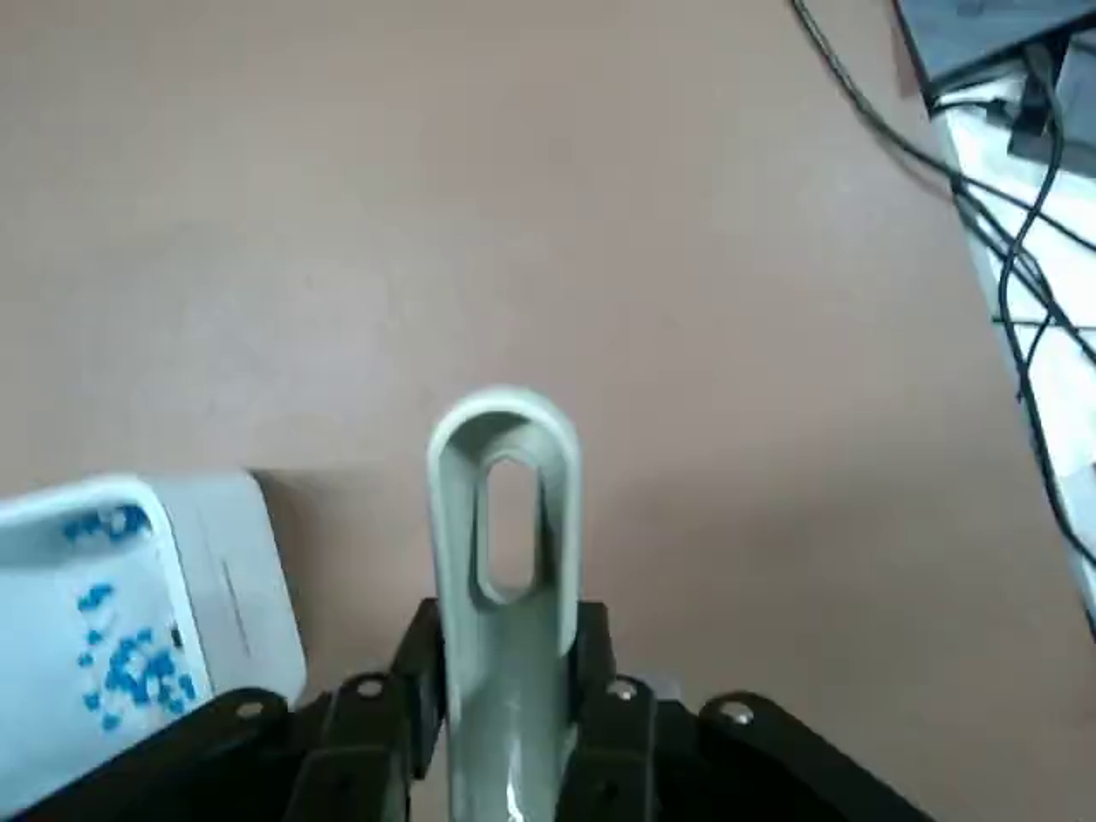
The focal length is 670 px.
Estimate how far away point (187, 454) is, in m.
0.399
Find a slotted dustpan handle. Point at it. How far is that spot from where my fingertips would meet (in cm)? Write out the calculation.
Where the fingertips would meet: at (515, 636), depth ~ 15.6 cm
Slotted dustpan handle: at (507, 643), depth ~ 14.6 cm
Forward = object depth - fingertip depth = 14.6 - 15.6 = -1.0 cm
Right of the fingertips ~ -0.1 cm
Down from the fingertips ~ -0.2 cm
Total distance = sqrt(forward**2 + right**2 + down**2) = sqrt((-1.0)**2 + (-0.1)**2 + (-0.2)**2) = 1.0 cm
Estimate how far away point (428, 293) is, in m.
0.402
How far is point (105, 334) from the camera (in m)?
0.398
